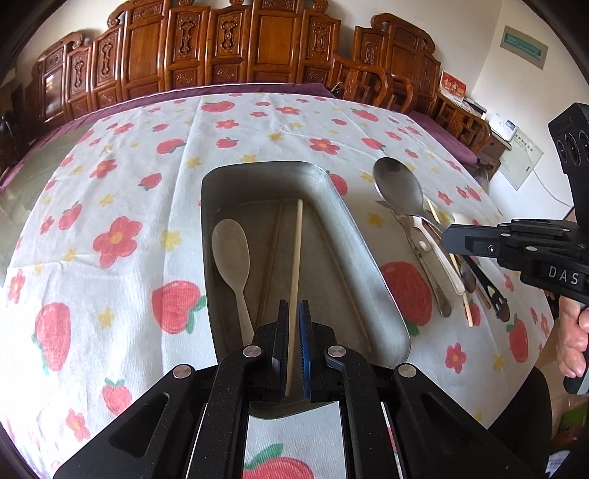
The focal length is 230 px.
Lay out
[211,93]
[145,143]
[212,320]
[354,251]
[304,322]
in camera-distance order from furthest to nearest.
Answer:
[211,93], [145,143], [354,251], [212,320], [304,322]

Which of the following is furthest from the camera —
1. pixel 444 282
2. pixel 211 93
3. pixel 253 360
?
pixel 211 93

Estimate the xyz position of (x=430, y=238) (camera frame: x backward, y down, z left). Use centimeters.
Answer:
(-25.3, -1.5, -17.6)

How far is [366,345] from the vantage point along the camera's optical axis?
177 millimetres

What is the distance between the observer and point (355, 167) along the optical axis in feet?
1.10

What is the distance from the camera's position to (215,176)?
19.8 cm

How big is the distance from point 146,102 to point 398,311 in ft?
3.92

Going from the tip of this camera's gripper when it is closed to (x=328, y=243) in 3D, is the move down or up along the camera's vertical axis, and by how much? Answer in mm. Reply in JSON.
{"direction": "up", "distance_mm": 42}

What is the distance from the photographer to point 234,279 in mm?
187

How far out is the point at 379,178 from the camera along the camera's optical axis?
0.15 meters

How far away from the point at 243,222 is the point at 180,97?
924 millimetres

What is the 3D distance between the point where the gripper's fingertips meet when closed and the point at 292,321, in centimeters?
4.3

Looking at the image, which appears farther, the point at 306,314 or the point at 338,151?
the point at 338,151

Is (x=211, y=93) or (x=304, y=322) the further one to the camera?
(x=211, y=93)

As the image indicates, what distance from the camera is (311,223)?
246mm

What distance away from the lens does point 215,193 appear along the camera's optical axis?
0.21 meters

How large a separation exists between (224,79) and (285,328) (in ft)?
4.15

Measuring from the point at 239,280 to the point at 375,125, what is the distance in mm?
510

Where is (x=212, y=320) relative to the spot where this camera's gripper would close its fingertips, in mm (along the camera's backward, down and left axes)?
(7, 6, 48)

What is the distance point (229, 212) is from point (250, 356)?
7.34 inches

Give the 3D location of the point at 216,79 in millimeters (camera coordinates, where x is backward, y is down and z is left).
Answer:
(-874, -887, 404)

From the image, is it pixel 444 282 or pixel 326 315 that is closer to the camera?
pixel 326 315

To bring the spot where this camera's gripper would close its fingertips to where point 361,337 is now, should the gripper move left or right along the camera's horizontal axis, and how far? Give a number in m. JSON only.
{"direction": "right", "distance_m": 0.059}

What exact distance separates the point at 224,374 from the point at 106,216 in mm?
271

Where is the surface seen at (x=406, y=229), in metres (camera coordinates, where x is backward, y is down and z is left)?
(-0.271, -0.028, -0.147)

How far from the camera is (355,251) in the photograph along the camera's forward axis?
0.19 meters

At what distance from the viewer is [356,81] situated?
2.516ft
